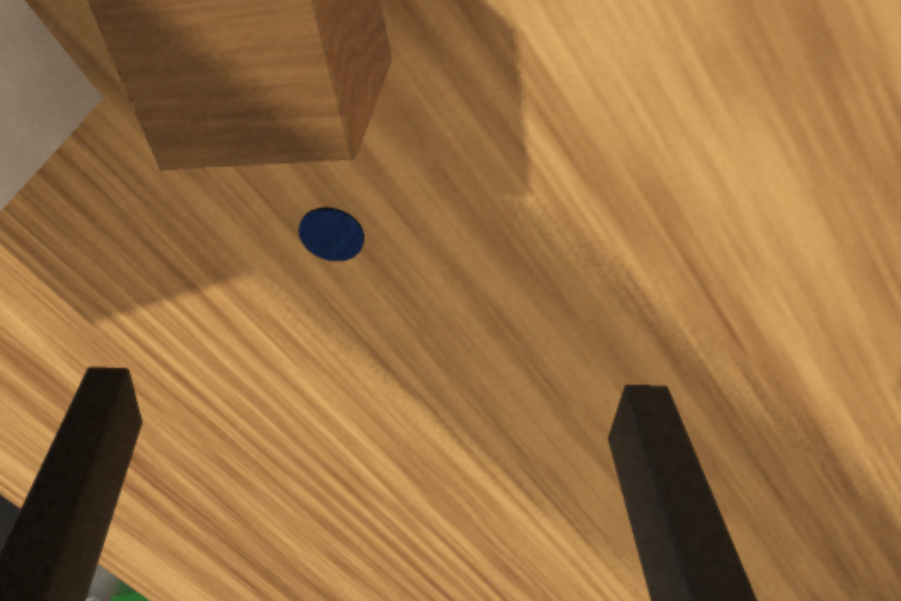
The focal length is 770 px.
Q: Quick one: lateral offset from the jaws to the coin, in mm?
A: left 16 mm
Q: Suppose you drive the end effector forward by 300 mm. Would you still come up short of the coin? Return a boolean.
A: false
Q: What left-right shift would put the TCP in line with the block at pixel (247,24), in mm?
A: left 28 mm
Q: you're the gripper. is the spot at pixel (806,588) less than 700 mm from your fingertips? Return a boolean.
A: true
